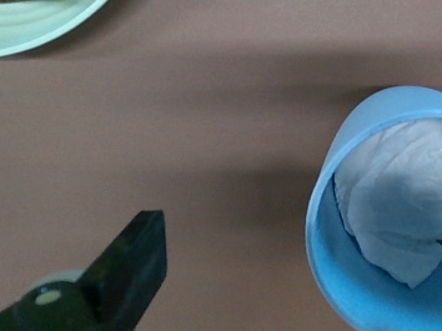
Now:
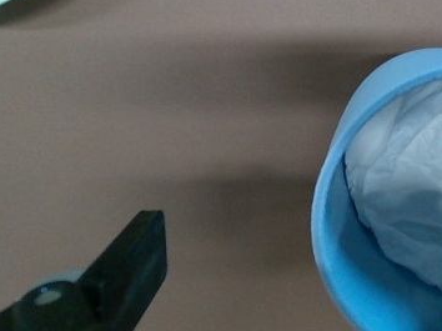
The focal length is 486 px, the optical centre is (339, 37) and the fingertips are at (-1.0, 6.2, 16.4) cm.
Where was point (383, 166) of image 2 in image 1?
[366, 185]
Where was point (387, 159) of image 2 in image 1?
[369, 178]
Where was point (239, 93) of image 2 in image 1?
[244, 108]
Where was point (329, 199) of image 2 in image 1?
[320, 211]
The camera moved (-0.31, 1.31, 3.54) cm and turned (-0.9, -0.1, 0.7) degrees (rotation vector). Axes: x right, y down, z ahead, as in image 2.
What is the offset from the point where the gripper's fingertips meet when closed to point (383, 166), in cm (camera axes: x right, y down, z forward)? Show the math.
Match in image 1: (366, 185)
Lens distortion: small
With the camera's turn undone = (366, 185) rotated by (0.9, 0.1, -0.7) degrees = (368, 176)
Parallax in x = 368 - 383 = -15 px
Pixels from centre = 368 - 339 = 29 px
Depth = (focal length × move right - pixels from centre × move ahead) / parallax = (486 × (-0.31) - 29 × 3.54) / (-15) = (-150.66 - 102.66) / (-15) = -253.32 / (-15) = 16.9 cm
Right of the camera = (x - centre x) × depth / focal length = (383 - 339) × 16.9 / 486 = 1.5 cm
Down from the camera = (y - centre y) × depth / focal length = (166 - 37) × 16.9 / 486 = 4.5 cm
Offset = (right, down, depth) - fingertips = (1.5, 4.5, 16.9) - (-1.0, 6.2, 16.4) = (2.5, -1.7, 0.5) cm
Would closing now pinch that exact spot? maybe
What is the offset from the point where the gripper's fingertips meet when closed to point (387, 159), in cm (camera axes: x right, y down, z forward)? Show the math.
Match in image 1: (369, 178)
Lens distortion: small
With the camera's turn undone = (369, 178) rotated by (0.9, 0.1, -0.7) degrees = (371, 169)
Parallax in x = 371 - 387 = -16 px
Pixels from centre = 371 - 339 = 32 px
Depth = (focal length × move right - pixels from centre × move ahead) / parallax = (486 × (-0.31) - 32 × 3.54) / (-16) = (-150.66 - 113.28) / (-16) = -263.94 / (-16) = 16.5 cm
Right of the camera = (x - centre x) × depth / focal length = (387 - 339) × 16.5 / 486 = 1.6 cm
Down from the camera = (y - centre y) × depth / focal length = (159 - 37) × 16.5 / 486 = 4.1 cm
Offset = (right, down, depth) - fingertips = (1.6, 4.1, 16.5) - (-1.0, 6.2, 16.4) = (2.6, -2.1, 0.1) cm
Would closing now pinch that exact spot? no
